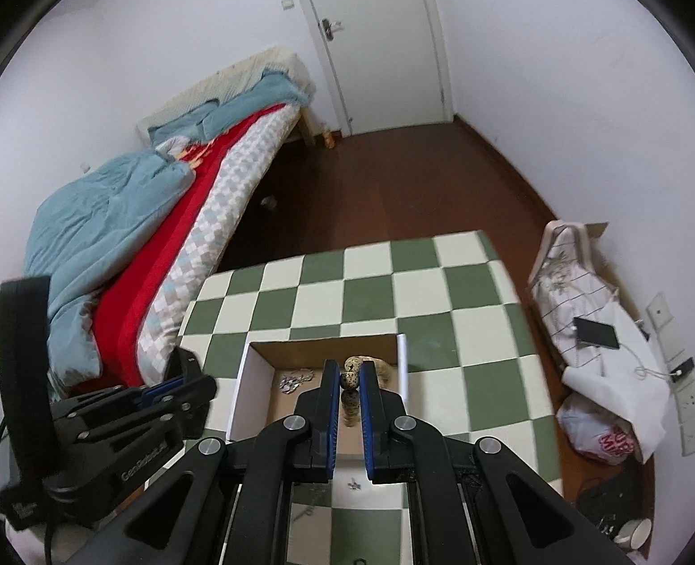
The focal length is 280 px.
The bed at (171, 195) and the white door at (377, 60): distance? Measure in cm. Roughly 174.1 centimetres.
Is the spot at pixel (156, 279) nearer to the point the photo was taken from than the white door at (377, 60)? Yes.
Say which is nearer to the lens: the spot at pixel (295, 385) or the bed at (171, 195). The spot at pixel (295, 385).
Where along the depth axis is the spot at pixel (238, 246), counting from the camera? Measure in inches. Roughly 53.1 inches.
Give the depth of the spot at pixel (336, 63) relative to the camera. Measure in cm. Roughly 154.8 centimetres.
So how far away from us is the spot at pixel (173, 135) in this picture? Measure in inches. Roughly 65.1 inches.
